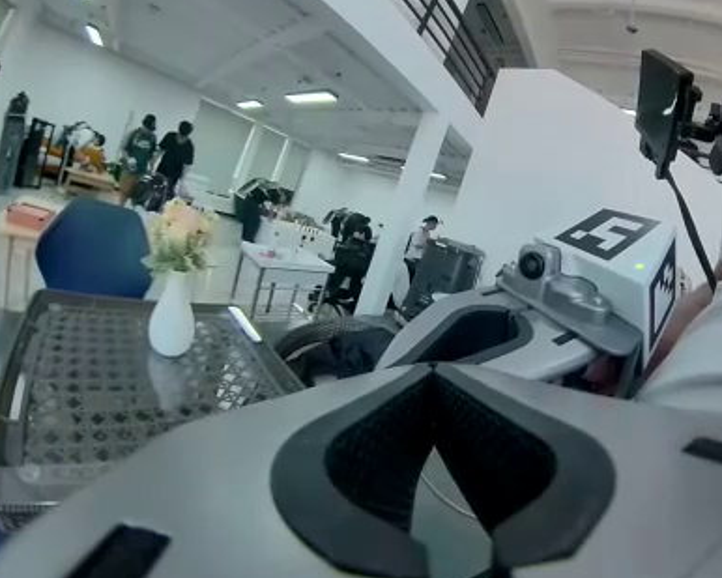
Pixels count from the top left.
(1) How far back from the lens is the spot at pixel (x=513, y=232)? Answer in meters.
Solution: 2.995 meters
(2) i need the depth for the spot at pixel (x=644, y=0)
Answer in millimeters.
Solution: 1508 millimeters
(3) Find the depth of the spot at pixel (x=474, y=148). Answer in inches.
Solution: 128.0 inches
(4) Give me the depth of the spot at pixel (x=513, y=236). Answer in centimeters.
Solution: 299.8 centimeters
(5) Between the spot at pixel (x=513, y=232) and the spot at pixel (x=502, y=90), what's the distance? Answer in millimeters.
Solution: 2053 millimeters
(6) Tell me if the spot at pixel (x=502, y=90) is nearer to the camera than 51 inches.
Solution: no
